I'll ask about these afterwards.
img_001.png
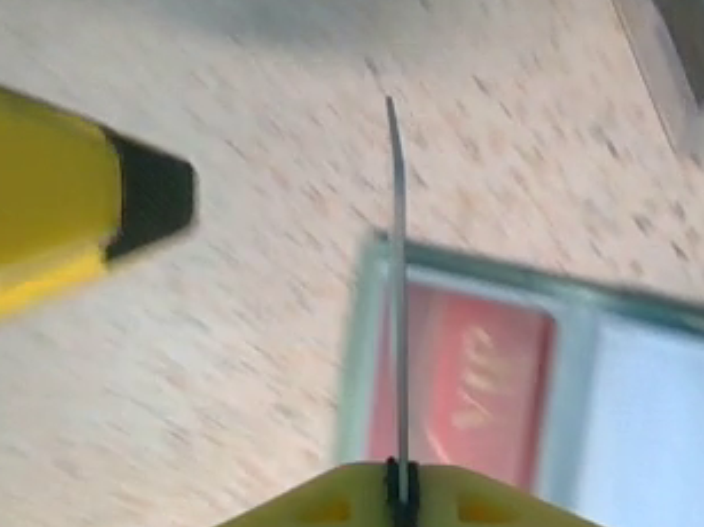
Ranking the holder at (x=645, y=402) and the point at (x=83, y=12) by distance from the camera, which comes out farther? point at (x=83, y=12)
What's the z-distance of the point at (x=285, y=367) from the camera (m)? 0.309
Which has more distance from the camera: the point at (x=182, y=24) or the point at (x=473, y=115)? point at (x=182, y=24)
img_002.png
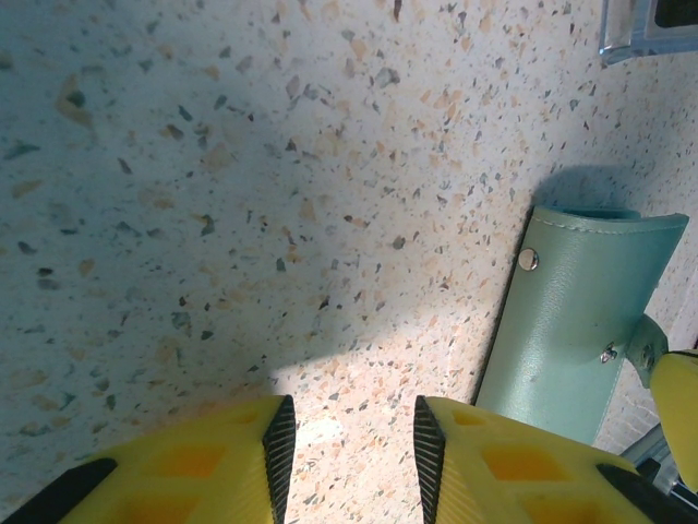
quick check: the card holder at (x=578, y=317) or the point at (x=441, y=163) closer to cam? point at (x=441, y=163)
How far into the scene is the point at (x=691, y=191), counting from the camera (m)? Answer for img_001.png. 0.222
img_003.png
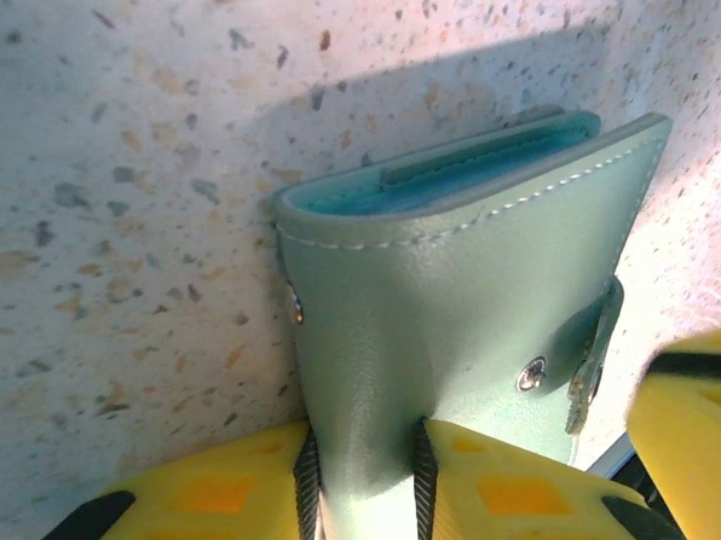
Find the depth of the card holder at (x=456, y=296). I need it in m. 0.073
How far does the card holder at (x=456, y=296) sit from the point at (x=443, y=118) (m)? 0.031
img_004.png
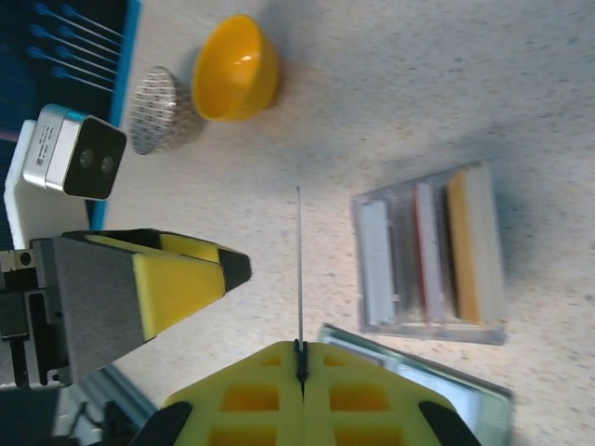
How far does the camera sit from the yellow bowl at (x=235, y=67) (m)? 0.421
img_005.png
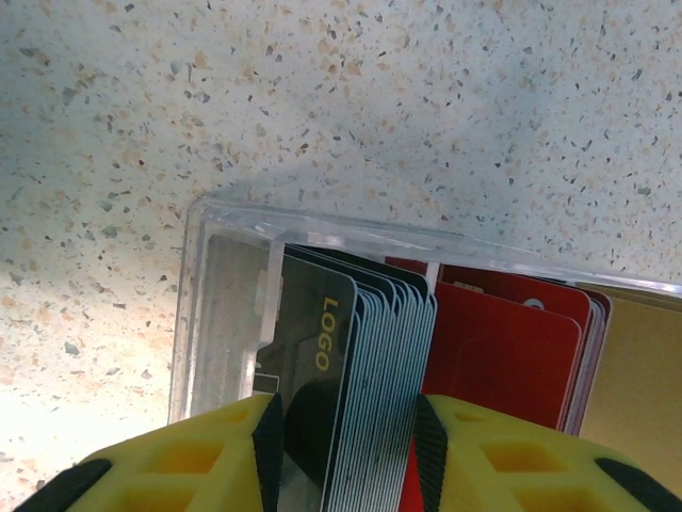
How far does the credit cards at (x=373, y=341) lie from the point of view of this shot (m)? 0.082
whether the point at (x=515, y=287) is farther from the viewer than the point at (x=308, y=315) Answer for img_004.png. nope
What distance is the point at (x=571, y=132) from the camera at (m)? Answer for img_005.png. 0.157
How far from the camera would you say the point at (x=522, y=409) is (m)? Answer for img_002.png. 0.141
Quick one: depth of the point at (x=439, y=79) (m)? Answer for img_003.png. 0.076
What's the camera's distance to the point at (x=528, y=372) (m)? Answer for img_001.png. 0.247
